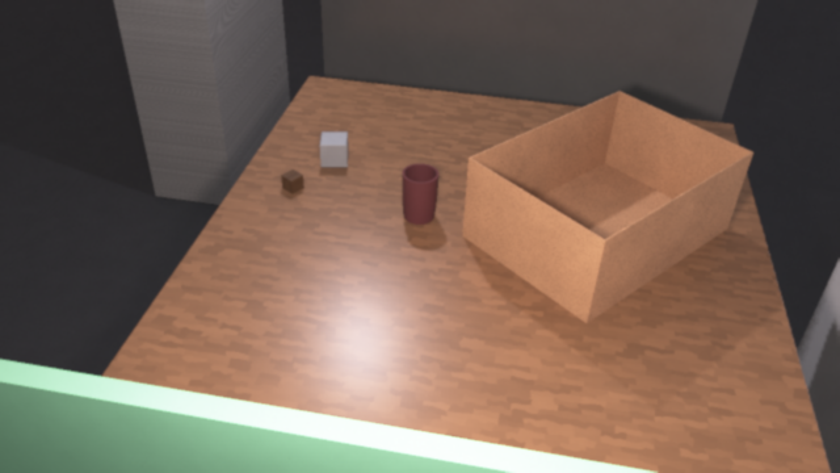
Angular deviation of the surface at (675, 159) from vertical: 0°
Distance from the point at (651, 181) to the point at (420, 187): 37.9 cm
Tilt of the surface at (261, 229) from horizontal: 0°
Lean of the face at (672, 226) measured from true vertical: 0°
